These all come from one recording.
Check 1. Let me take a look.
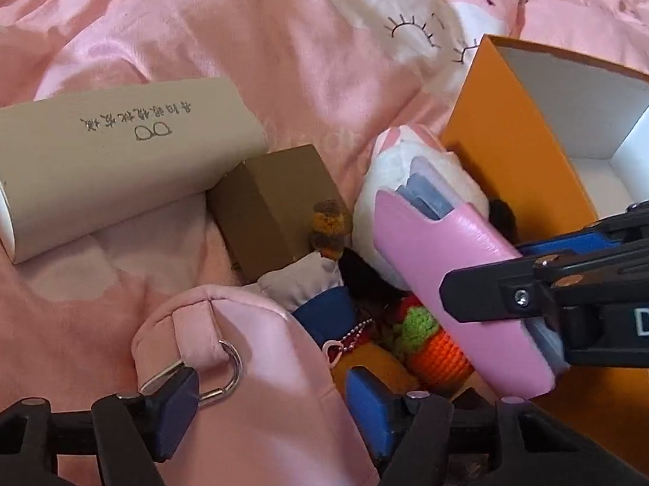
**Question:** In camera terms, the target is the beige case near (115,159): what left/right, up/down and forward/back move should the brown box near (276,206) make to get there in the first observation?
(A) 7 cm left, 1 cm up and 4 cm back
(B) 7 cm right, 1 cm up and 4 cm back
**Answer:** A

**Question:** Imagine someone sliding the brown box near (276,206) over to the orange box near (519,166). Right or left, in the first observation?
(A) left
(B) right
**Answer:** B

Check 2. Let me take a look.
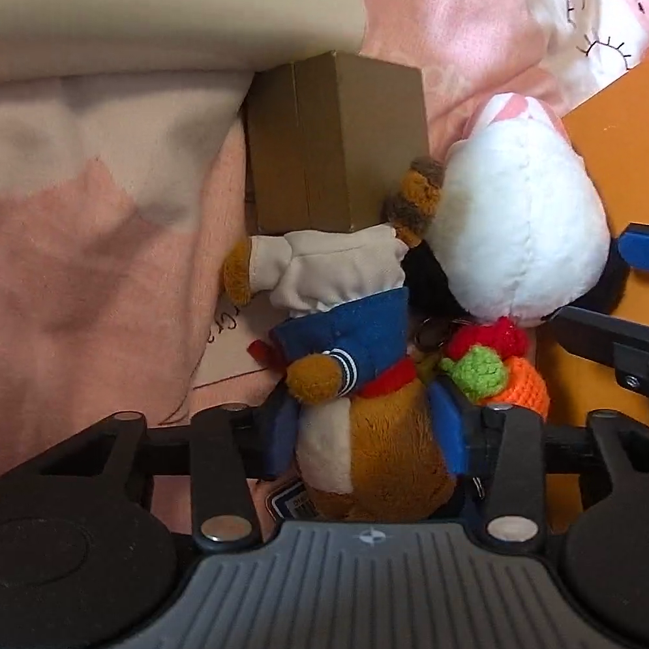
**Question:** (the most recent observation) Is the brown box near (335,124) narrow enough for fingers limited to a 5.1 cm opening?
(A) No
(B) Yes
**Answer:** A

